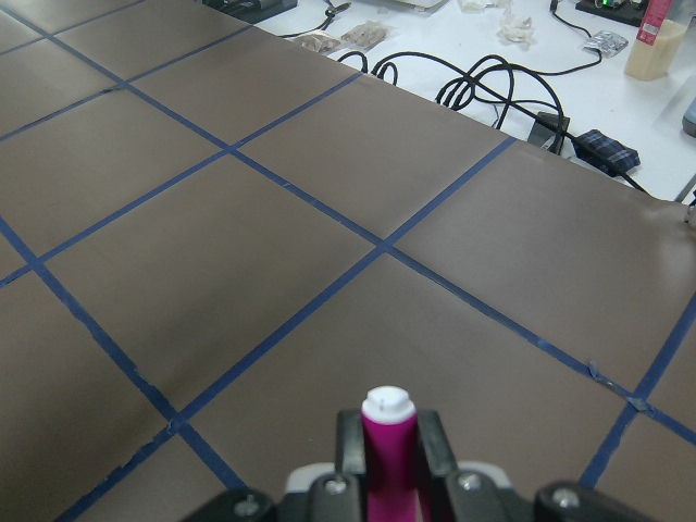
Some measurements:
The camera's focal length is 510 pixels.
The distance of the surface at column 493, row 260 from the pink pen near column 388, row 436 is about 0.362 metres.
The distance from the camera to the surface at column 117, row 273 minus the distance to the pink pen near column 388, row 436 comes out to 0.338 metres.
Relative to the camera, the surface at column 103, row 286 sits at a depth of 0.469 metres.
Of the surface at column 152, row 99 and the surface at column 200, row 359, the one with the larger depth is the surface at column 152, row 99.
